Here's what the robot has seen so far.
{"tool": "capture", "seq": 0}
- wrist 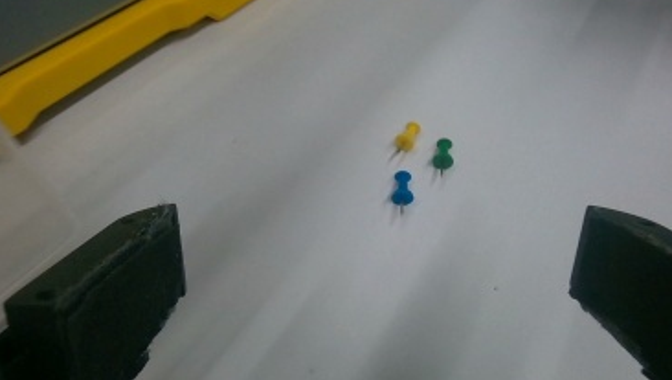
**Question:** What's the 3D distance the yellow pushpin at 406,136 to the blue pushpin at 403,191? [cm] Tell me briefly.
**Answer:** Best guess: 3.0 centimeters.

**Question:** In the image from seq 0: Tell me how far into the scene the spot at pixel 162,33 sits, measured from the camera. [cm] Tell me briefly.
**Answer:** 20.5 centimeters, roughly.

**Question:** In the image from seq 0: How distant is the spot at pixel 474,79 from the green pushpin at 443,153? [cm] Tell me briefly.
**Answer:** About 6.7 centimeters, straight-line.

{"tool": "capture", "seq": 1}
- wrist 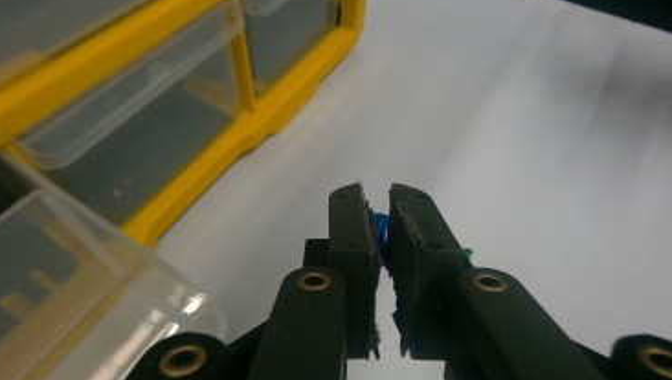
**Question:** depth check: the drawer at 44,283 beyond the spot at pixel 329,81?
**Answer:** no

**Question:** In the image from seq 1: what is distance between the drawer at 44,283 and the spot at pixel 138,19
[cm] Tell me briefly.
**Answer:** Estimated: 10.9 centimeters.

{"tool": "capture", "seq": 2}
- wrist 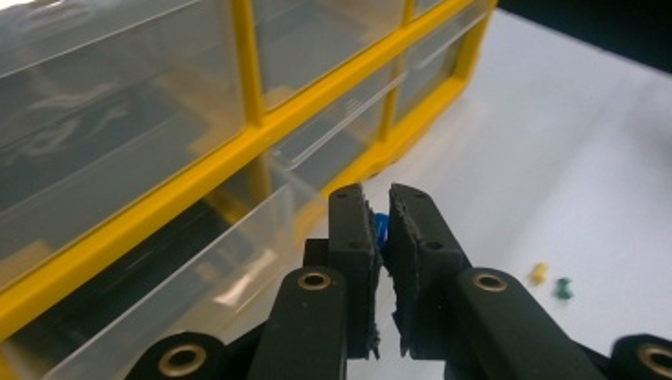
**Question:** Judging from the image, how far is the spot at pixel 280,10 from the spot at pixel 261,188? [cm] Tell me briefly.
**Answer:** It comes to 8.5 centimeters.

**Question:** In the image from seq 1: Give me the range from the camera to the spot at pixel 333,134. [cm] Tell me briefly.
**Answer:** Its depth is about 28.7 centimeters.

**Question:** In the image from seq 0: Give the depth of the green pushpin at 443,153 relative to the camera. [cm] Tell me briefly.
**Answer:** Close to 17.0 centimeters.

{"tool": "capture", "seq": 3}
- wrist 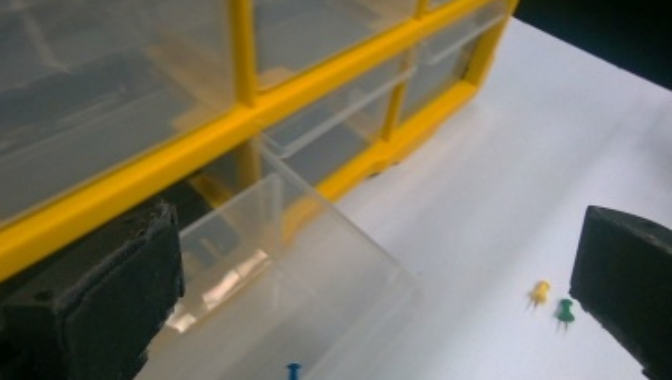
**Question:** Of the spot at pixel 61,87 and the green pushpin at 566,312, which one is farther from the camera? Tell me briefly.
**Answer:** The green pushpin at 566,312 is deeper.

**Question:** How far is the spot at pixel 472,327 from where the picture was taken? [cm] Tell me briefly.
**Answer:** Its depth is about 23.4 centimeters.

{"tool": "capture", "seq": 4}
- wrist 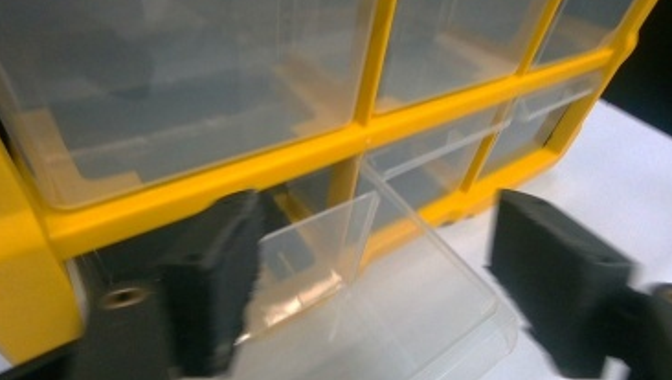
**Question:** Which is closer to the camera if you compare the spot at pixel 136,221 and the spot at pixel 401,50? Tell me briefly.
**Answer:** the spot at pixel 136,221

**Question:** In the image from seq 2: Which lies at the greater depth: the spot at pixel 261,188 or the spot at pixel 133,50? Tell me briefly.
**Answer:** The spot at pixel 261,188 is farther.

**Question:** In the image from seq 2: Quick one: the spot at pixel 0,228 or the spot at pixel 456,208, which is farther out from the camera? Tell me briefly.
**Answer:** The spot at pixel 456,208 is further.

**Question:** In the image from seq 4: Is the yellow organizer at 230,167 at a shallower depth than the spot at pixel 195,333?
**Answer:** no

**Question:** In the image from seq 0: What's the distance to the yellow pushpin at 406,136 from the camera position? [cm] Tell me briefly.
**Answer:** About 17.5 centimeters.

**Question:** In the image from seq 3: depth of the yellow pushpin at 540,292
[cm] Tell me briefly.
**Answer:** That's 25.0 centimeters.

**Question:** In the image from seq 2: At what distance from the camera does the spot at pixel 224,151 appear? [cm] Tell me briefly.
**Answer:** Somewhere near 16.8 centimeters.

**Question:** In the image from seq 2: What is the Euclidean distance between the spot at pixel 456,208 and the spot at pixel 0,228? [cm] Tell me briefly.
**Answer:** My estimate is 26.9 centimeters.

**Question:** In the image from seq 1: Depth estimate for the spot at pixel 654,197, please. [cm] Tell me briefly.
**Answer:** Its depth is about 26.8 centimeters.

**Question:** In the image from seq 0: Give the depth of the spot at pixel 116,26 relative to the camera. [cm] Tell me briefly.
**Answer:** Estimated at 18.6 centimeters.

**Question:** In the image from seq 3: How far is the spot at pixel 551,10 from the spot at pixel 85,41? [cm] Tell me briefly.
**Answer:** About 57.3 centimeters, straight-line.

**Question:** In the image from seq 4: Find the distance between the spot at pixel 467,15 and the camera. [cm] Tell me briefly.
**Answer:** Somewhere near 17.1 centimeters.

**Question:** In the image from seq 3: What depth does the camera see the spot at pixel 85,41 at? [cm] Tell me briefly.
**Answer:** It's about 10.5 centimeters away.

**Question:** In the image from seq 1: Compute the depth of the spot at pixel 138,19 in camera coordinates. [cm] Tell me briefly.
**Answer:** I'd estimate 15.7 centimeters.

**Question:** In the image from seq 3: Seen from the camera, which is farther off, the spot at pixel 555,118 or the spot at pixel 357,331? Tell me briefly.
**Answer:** I think the spot at pixel 555,118.

